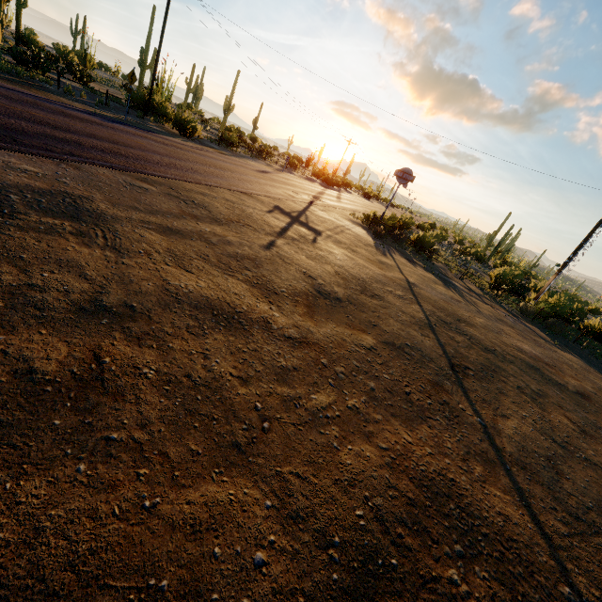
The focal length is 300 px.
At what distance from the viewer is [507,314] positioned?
1658 centimetres

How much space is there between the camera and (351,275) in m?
9.68

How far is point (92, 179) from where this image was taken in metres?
6.99

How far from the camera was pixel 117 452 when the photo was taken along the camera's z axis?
2471 millimetres

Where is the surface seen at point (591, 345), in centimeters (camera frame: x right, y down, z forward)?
(1738, 268, 1803)

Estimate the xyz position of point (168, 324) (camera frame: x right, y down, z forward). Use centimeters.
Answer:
(-175, 32, 398)

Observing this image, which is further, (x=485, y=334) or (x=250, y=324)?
(x=485, y=334)

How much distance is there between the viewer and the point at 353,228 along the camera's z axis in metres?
19.0

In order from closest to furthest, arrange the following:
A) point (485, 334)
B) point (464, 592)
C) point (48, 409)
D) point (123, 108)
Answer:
point (48, 409)
point (464, 592)
point (485, 334)
point (123, 108)

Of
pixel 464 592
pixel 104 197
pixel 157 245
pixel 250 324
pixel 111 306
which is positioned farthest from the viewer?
pixel 104 197

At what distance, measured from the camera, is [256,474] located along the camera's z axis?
288 cm

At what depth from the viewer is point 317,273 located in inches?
325

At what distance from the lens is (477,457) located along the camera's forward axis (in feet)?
15.3

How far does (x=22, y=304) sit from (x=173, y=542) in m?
2.83

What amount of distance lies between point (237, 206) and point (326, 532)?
9.86m

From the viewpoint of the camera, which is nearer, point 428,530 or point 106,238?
point 428,530

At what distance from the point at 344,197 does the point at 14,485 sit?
1673 inches

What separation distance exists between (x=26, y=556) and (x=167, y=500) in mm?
821

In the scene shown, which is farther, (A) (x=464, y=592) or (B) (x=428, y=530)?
(B) (x=428, y=530)

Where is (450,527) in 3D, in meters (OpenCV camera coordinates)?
(1.66, 2.51, 3.35)

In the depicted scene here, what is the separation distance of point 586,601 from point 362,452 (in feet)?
9.14

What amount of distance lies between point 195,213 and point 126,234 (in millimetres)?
3008

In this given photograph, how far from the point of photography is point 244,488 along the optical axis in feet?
8.88
